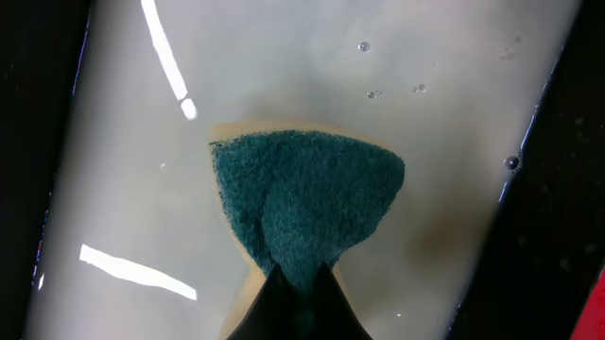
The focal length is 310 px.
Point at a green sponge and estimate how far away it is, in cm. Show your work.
Position in the image: (309, 182)
Endpoints: (253, 133), (357, 242)
Span in pixels = sqrt((357 - 253)^2 + (242 - 133)^2) = 151 px
Actual span: about 5.0 cm
Depth = focal length * actual span / span in pixels = 310 * 5.0 / 151 = 10.3 cm
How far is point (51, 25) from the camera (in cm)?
9.6
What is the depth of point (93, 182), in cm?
11.7
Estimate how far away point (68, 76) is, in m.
0.11
